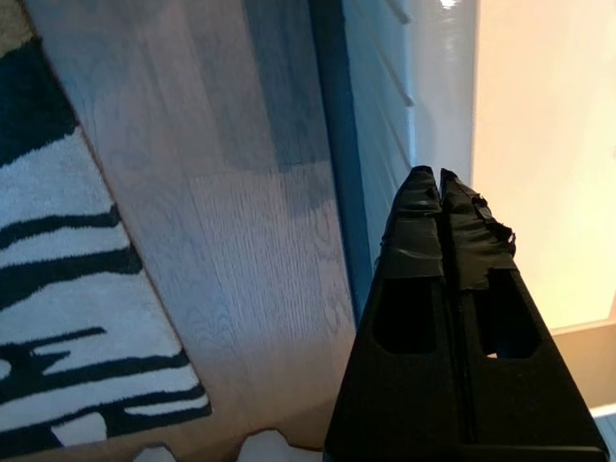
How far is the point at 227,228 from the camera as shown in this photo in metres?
0.656

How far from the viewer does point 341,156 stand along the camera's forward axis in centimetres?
60.8

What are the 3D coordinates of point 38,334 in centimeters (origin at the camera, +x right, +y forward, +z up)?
(-33.4, 72.3, -13.0)

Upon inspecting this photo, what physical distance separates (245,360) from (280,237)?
229mm

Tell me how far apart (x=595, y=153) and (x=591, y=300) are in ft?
0.440

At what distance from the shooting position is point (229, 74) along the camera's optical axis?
0.541 metres

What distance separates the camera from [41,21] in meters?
0.501

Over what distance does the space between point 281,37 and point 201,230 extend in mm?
252

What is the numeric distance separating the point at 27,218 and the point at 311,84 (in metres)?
0.342

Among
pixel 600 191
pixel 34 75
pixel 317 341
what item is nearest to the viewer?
pixel 600 191

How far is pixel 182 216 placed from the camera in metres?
0.641

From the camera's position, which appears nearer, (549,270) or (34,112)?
(549,270)

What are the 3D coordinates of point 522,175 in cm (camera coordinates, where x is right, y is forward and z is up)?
(12.3, 28.9, 3.2)

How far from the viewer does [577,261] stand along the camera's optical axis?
33.8cm

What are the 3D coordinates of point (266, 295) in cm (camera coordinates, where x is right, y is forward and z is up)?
(-5.2, 72.7, -8.6)

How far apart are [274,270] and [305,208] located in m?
0.104

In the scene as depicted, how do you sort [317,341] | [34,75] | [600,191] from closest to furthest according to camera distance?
1. [600,191]
2. [34,75]
3. [317,341]

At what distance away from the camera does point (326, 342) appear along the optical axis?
0.797 meters

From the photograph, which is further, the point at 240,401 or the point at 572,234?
the point at 240,401

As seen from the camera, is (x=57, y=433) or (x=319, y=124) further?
(x=57, y=433)

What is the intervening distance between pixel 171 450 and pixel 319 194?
54.2 centimetres

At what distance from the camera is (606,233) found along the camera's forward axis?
12.71 inches

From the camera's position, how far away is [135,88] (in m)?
0.544
